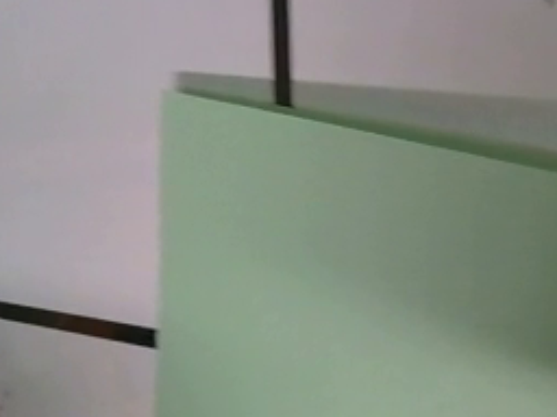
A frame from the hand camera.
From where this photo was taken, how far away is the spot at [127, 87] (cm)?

About 16.2cm

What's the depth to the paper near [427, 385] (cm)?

About 13.1cm

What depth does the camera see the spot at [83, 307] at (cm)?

About 17.8cm

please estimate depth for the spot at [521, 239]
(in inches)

About 4.7in

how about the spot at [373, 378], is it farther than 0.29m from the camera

Nope

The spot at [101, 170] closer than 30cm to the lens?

Yep

